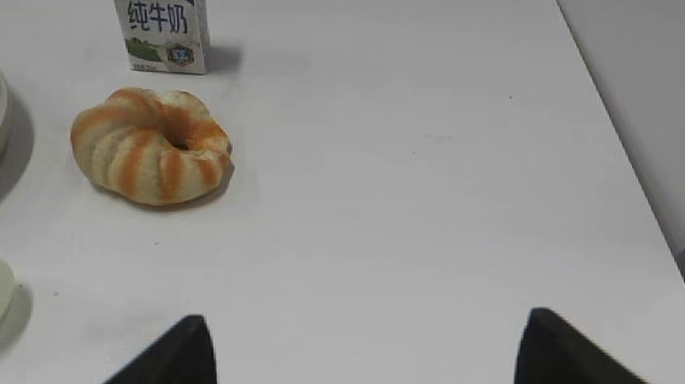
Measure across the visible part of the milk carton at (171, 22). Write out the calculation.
Actual span: about 6.7 cm
Edges: (119, 22), (206, 22)
Span in pixels = 206 - 119 = 87 px
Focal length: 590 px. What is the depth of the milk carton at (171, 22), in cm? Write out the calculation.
Depth = focal length * actual span / span in pixels = 590 * 6.7 / 87 = 45.4 cm
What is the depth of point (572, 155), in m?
0.482
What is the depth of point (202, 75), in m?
0.512
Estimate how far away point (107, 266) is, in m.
0.378
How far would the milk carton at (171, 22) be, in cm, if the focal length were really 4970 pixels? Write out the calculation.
Depth = focal length * actual span / span in pixels = 4970 * 6.7 / 87 = 382.7 cm
